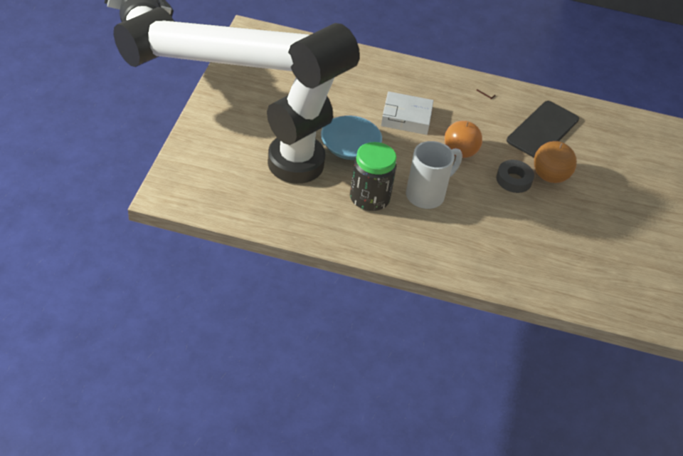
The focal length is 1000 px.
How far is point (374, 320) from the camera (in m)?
2.53
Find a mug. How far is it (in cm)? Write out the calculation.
Pixel: (430, 179)
Edge pixels: (418, 206), (442, 143)
Span in the image = √((442 - 418)² + (206 - 143)²) = 67 px
Real span ≈ 11.6 cm
Depth = focal length × real span / span in the image = 1000 × 11.6 / 67 = 173.1 cm
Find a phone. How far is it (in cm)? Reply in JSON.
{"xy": [542, 127], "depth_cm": 189.2}
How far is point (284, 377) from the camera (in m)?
2.39
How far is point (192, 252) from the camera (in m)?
2.62
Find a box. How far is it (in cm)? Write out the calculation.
Pixel: (407, 112)
Edge pixels: (384, 108), (430, 117)
Span in the image = √((430 - 384)² + (117 - 108)²) = 47 px
Real span ≈ 8.6 cm
Depth = focal length × real span / span in the image = 1000 × 8.6 / 47 = 183.0 cm
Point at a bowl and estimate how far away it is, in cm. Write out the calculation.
Pixel: (349, 135)
Edge pixels: (329, 148), (370, 121)
Span in the image = √((370 - 329)² + (148 - 121)²) = 49 px
Real span ≈ 9.3 cm
Depth = focal length × real span / span in the image = 1000 × 9.3 / 49 = 189.8 cm
